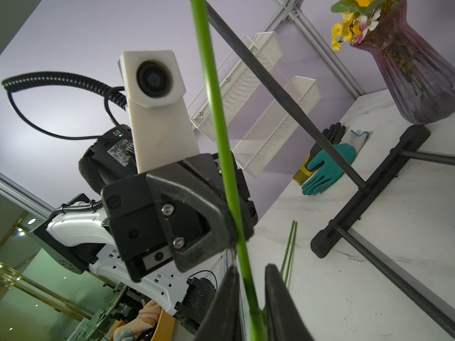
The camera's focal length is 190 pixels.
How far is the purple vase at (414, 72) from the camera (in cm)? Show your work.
True size ≈ 21.0 cm
Opposite edges: (378, 24), (447, 116)
Apparent size = √((447 − 378)² + (116 − 24)²) = 115 px
Distance = focal length × true size ÷ apparent size = 190 × 21.0 ÷ 115 = 34.7 cm
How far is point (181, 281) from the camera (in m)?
0.426
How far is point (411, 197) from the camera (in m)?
0.320
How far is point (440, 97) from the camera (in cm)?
35.1
